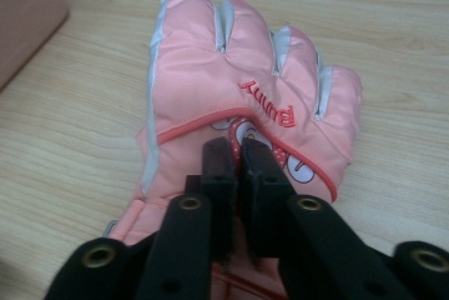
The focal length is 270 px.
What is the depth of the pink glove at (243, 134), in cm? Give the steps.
Real size ≈ 9.4 cm
Edge pixels: (148, 114), (351, 157)
Apparent size = √((351 − 148)² + (157 − 114)²) = 208 px
Distance = focal length × real size ÷ apparent size = 270 × 9.4 ÷ 208 = 12.2 cm
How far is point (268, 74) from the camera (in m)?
0.13
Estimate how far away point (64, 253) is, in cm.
16.6
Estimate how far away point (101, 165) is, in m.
0.19
